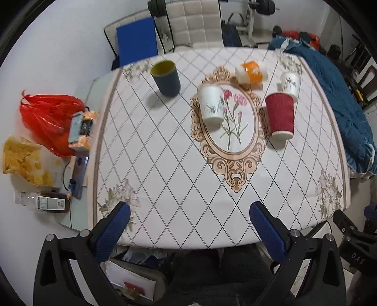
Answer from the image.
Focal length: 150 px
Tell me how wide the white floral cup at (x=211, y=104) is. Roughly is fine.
roughly 60 mm
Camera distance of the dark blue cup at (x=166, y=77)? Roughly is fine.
roughly 333 mm
